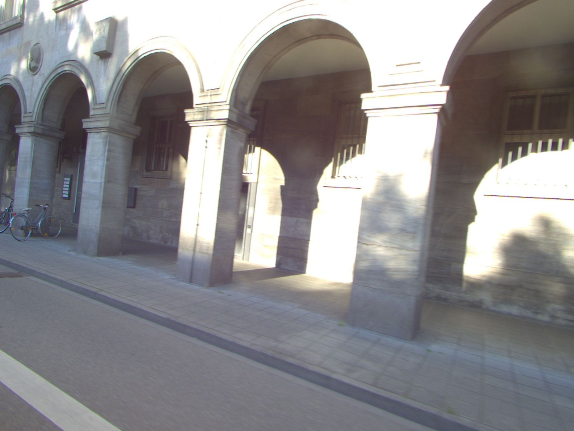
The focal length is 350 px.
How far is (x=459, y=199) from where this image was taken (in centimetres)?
785

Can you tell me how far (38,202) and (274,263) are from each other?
7.39 meters

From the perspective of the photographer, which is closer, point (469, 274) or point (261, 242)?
point (469, 274)

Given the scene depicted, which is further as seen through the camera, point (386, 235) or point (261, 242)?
point (261, 242)

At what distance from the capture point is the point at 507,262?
289 inches

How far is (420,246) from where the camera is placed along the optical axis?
4.87 m

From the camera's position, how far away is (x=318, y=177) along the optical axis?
948cm

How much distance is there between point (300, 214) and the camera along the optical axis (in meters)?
9.64

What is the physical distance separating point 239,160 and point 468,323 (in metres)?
5.05

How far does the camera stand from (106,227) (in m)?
8.50

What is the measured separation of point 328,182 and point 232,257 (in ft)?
11.5

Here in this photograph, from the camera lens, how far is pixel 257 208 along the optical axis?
33.8 ft

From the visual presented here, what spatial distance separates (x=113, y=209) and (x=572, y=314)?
9988 mm

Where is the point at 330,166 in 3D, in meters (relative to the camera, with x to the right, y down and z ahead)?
(1.11, -1.23, 9.29)

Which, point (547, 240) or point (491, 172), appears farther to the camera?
point (491, 172)

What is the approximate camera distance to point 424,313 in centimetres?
644

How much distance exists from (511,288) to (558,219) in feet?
4.96

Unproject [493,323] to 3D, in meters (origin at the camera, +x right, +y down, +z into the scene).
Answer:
(3.67, 1.85, 6.48)

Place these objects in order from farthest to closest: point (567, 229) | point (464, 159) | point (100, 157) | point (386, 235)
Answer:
point (100, 157) > point (464, 159) > point (567, 229) > point (386, 235)

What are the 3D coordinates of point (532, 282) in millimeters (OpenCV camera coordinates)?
(4756, 1251, 7118)

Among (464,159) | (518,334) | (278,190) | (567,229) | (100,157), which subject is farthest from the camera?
(278,190)

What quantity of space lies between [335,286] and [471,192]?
3.47 metres

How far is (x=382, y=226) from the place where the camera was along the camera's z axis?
5131 millimetres
